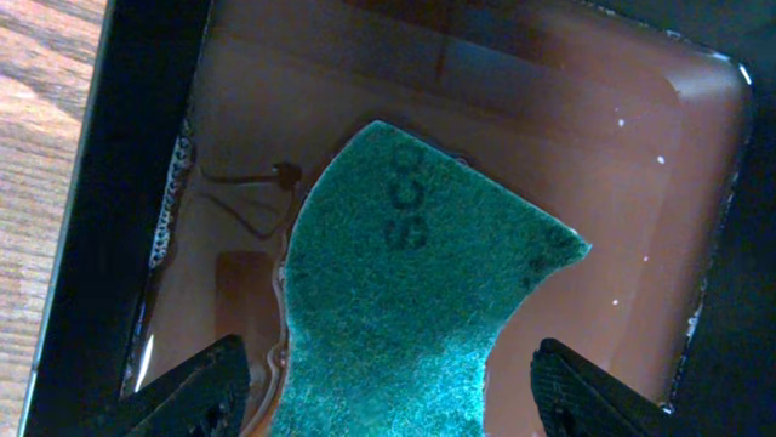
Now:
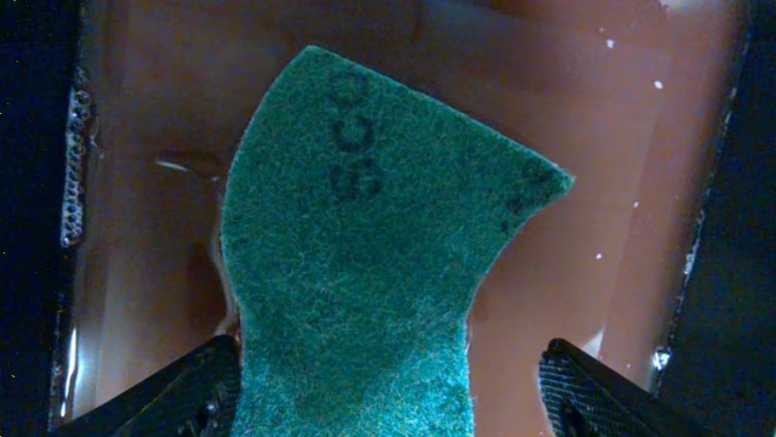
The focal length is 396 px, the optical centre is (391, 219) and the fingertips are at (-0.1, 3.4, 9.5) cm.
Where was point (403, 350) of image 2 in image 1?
[429, 383]
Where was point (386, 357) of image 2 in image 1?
[414, 388]
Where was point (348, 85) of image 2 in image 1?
[407, 155]
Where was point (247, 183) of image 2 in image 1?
[314, 228]
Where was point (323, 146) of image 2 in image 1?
[380, 203]
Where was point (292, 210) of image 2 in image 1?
[349, 253]
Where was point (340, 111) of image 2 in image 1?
[398, 175]
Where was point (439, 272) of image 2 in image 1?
[467, 317]
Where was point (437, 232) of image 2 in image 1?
[468, 282]
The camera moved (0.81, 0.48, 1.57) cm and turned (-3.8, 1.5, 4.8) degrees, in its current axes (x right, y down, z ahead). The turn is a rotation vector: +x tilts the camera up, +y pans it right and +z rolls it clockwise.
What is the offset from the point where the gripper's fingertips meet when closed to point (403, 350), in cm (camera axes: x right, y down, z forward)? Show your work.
In image 1: (429, 383)
Lens distortion: small
Without the rotation = (429, 383) rotated by (3.8, -1.5, -4.8) degrees = (430, 349)
Disparity in x = 430 − 403 = 27 px
Pixels from centre = 430 − 391 = 39 px
Depth = (focal length × move right − pixels from centre × move ahead) ÷ disparity = (396 × 0.81 − 39 × 1.57) ÷ 27 = (320.76 − 61.23) ÷ 27 = 259.53 ÷ 27 = 9.6 cm
Right of the camera = (x − centre x) × depth ÷ focal length = (403 − 391) × 9.6 ÷ 396 = 0.3 cm
Down from the camera = (y − centre y) × depth ÷ focal length = (350 − 219) × 9.6 ÷ 396 = 3.2 cm
From the fingertips = (right, down, depth) − fingertips = (0.3, 3.2, 9.6) − (-0.1, 3.4, 9.5) = (0.4, -0.2, 0.1) cm
Between the fingers? yes
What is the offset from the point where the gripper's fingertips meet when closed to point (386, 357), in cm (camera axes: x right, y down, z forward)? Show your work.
In image 1: (414, 388)
Lens distortion: small
Without the rotation = (414, 388) rotated by (3.8, -1.5, -4.8) degrees = (416, 356)
Disparity in x = 416 − 386 = 30 px
Pixels from centre = 416 − 391 = 25 px
Depth = (focal length × move right − pixels from centre × move ahead) ÷ disparity = (396 × 0.81 − 25 × 1.57) ÷ 30 = (320.76 − 39.25) ÷ 30 = 281.51 ÷ 30 = 9.4 cm
Right of the camera = (x − centre x) × depth ÷ focal length = (386 − 391) × 9.4 ÷ 396 = -0.1 cm
Down from the camera = (y − centre y) × depth ÷ focal length = (357 − 219) × 9.4 ÷ 396 = 3.3 cm
From the fingertips = (right, down, depth) − fingertips = (-0.1, 3.3, 9.4) − (-0.1, 3.4, 9.5) = (0.0, -0.1, -0.1) cm
Between the fingers? yes
